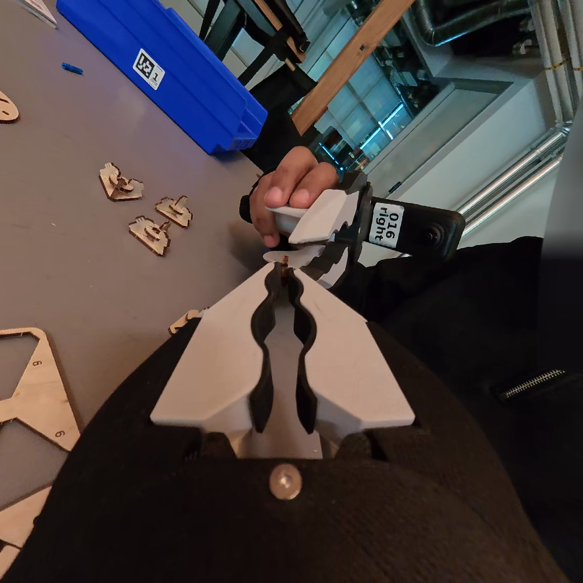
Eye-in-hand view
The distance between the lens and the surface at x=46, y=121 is 21.8 centimeters.
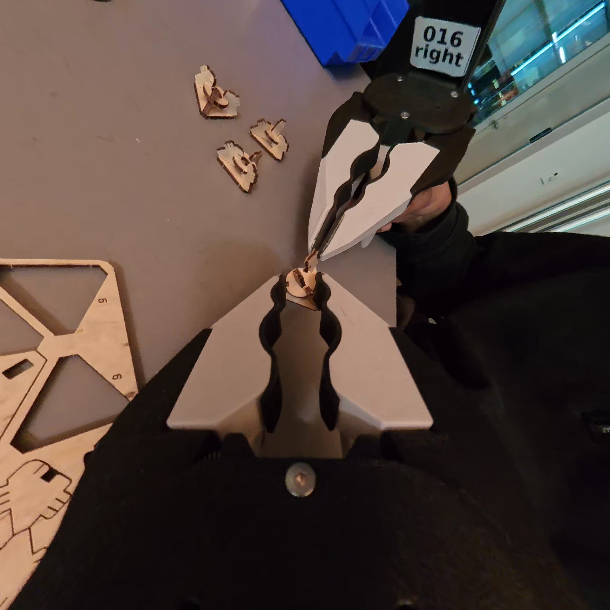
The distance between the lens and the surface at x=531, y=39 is 397.0 centimeters.
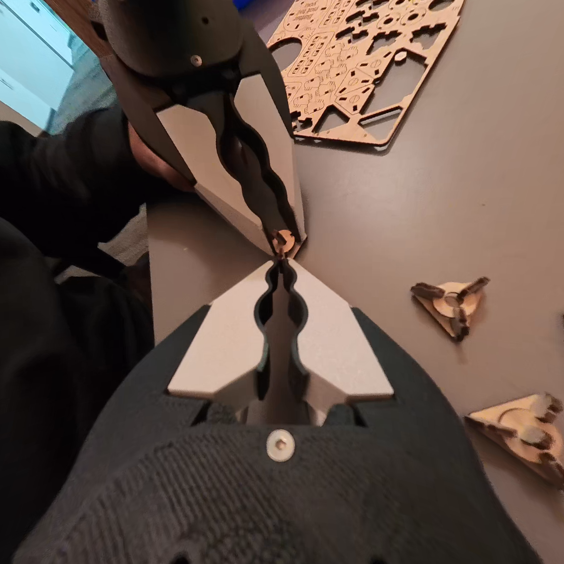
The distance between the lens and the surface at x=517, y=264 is 11.6 centimeters.
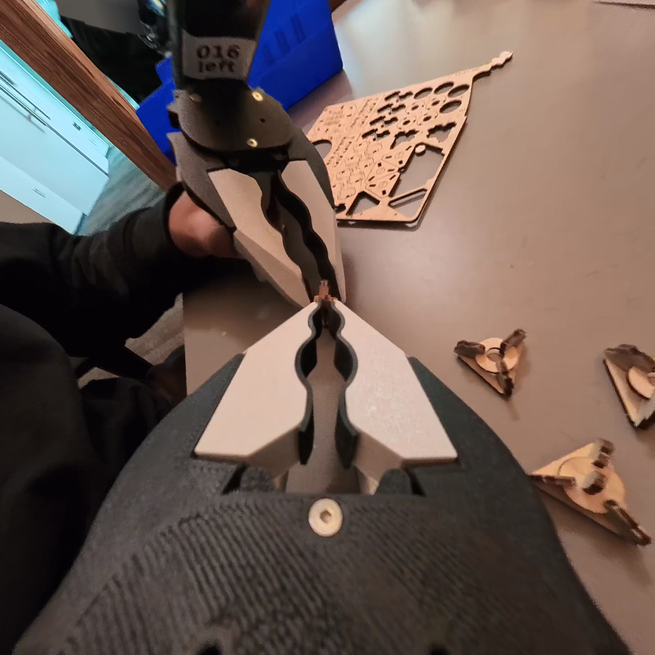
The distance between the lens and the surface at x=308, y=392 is 8.1 centimeters.
